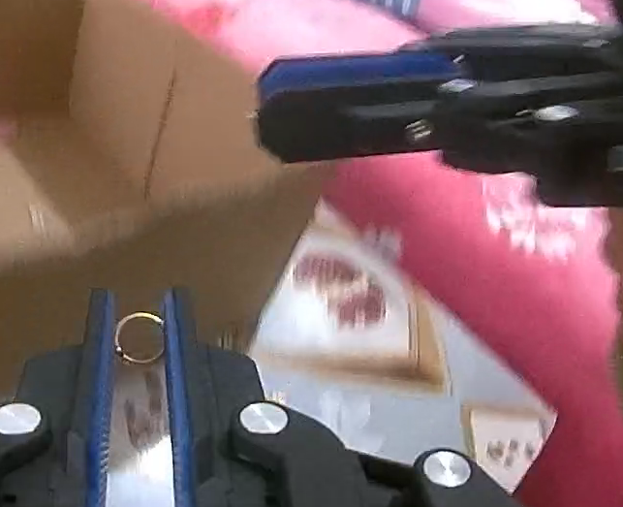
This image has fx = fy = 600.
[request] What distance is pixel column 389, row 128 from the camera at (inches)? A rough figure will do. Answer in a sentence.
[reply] I'd estimate 6 in.
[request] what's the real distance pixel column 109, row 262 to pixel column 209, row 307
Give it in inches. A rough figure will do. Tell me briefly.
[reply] roughly 3 in
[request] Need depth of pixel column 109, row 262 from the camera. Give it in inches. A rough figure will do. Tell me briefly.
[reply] 7 in from the camera.
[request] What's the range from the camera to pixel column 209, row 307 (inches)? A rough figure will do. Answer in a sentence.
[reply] The camera is 10 in from pixel column 209, row 307.
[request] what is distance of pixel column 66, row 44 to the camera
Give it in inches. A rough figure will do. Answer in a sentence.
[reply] It's roughly 14 in from the lens.
